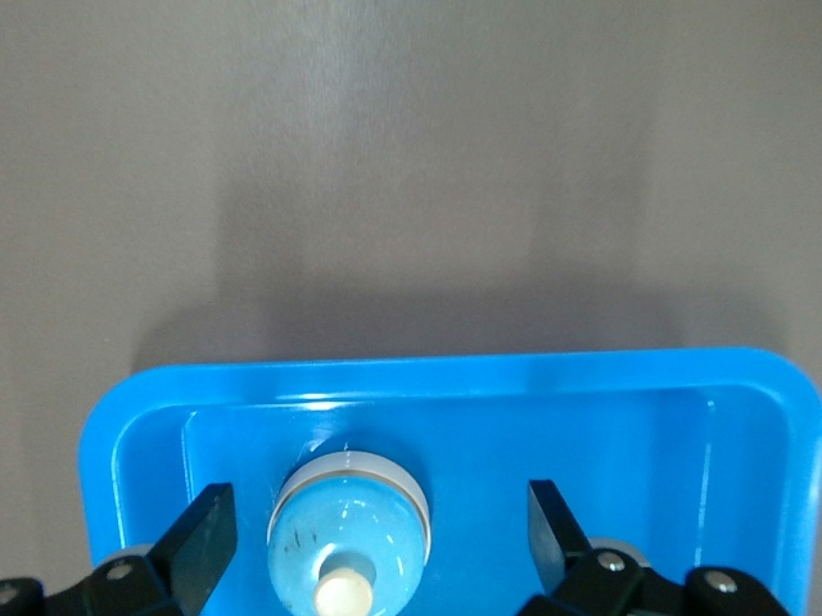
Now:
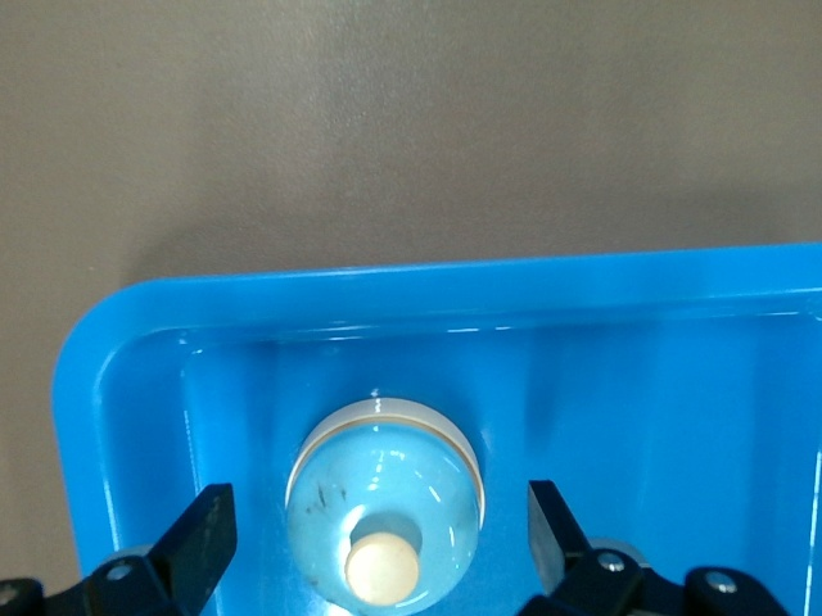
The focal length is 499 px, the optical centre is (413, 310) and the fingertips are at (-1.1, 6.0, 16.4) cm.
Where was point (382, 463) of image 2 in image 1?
[346, 510]
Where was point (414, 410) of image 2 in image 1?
[376, 463]
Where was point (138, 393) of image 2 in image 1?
[147, 450]
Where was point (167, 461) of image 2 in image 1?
[169, 502]
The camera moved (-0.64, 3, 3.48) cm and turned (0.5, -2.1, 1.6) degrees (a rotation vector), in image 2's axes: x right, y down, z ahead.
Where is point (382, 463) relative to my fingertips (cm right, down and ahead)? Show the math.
Match in image 1: (346, 510)
Lens distortion: small
Without the rotation = (346, 510) rotated by (-0.5, 2.1, -1.6) degrees = (370, 516)
Parallax in y = 516 − 463 = 53 px
Pixels from centre = 516 − 310 = 206 px
Depth = (focal length × move down − pixels from centre × move ahead) / parallax = (499 × 3 − 206 × 3.48) / 53 = (1497 − 716.88) / 53 = 780.12 / 53 = 14.7 cm
Right of the camera = (x − centre x) × depth / focal length = (382 − 413) × 14.7 / 499 = -0.9 cm
Down from the camera = (y − centre y) × depth / focal length = (463 − 310) × 14.7 / 499 = 4.5 cm
Offset = (right, down, depth) − fingertips = (-0.9, 4.5, 14.7) − (-1.1, 6.0, 16.4) = (0.2, -1.5, -1.7) cm
Between the fingers? maybe
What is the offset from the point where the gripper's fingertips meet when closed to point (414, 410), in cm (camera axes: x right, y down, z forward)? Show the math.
Match in image 1: (376, 463)
Lens distortion: small
Without the rotation = (376, 463) rotated by (-0.5, 2.1, -1.6) degrees = (399, 468)
Parallax in y = 468 − 410 = 58 px
Pixels from centre = 468 − 310 = 158 px
Depth = (focal length × move down − pixels from centre × move ahead) / parallax = (499 × 3 − 158 × 3.48) / 58 = (1497 − 549.84) / 58 = 947.16 / 58 = 16.3 cm
Right of the camera = (x − centre x) × depth / focal length = (414 − 413) × 16.3 / 499 = 0.0 cm
Down from the camera = (y − centre y) × depth / focal length = (410 − 310) × 16.3 / 499 = 3.3 cm
Offset = (right, down, depth) − fingertips = (0.0, 3.3, 16.3) − (-1.1, 6.0, 16.4) = (1.1, -2.7, -0.1) cm
Between the fingers? no
